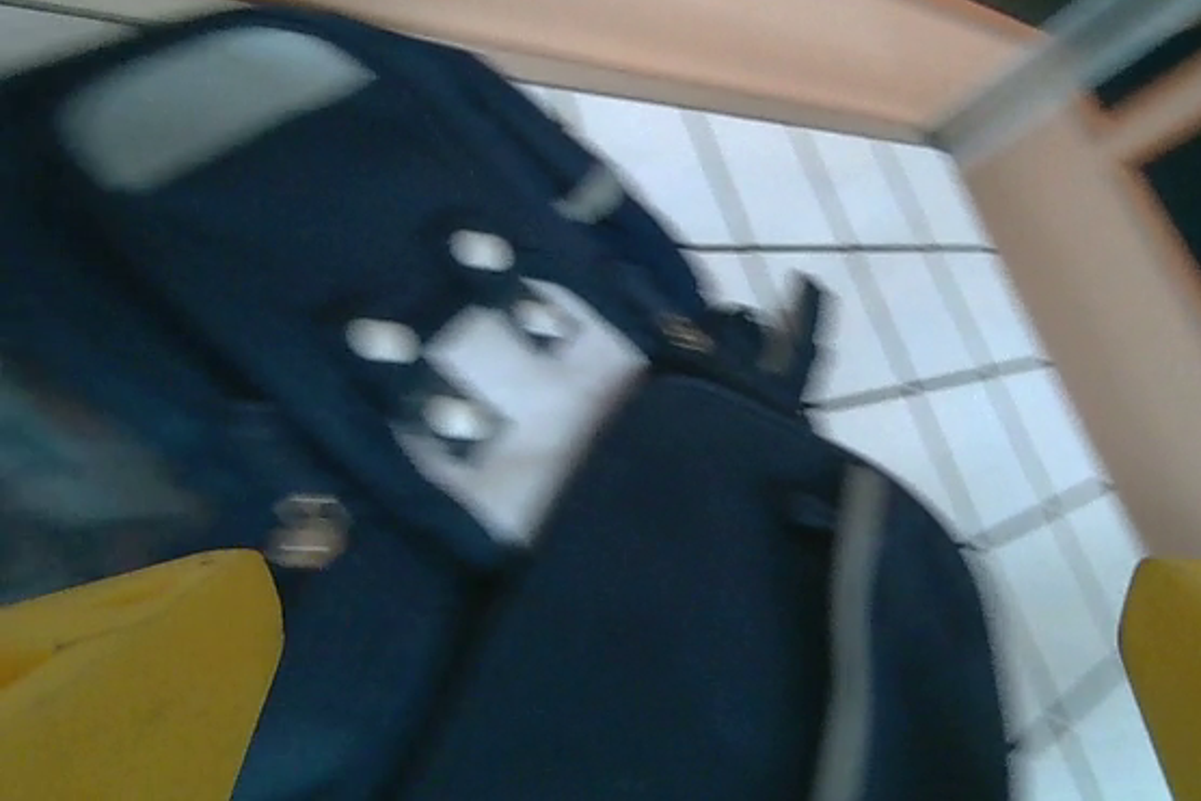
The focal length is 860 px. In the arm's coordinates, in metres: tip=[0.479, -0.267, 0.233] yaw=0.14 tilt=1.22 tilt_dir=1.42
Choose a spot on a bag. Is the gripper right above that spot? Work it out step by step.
Bag: at (338, 316)
Going straight down, the gripper lands at: (275, 766)
Error right in the image ~ -0.015 m, after correcting for the viewing angle (in raw pixels, the point is right of the landing spot)
Error up in the image ~ 0.119 m
Image right, in the arm's axes = (cos(yaw), sin(yaw)) = (cos(0.14), sin(0.14)) = (0.990, 0.140)
Image up, in the arm's axes = (-sin(yaw), cos(yaw)) = (-0.140, 0.990)
Move = error right * image right + error up * image up = -0.015 * (0.990, 0.140) + 0.119 * (-0.140, 0.990) = (-0.032, 0.116) m
New position = tip + move = (0.479, -0.267) + (-0.032, 0.116) = (0.447, -0.151) m
Length of the move = sqrt((-0.032)**2 + 0.116**2) = 0.120 m
Lined up (within 0.02 m)? 0.120 >= 0.02, so no
